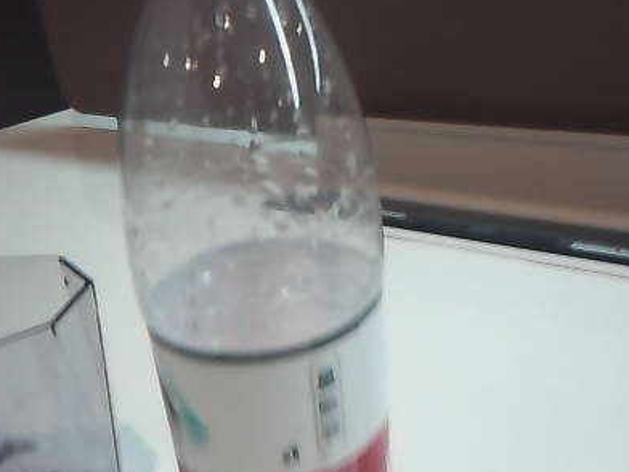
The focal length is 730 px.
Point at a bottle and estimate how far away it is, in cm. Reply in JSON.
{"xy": [252, 203], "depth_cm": 15.1}
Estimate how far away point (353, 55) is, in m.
0.631
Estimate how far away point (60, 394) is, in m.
0.253
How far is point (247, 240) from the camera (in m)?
0.153
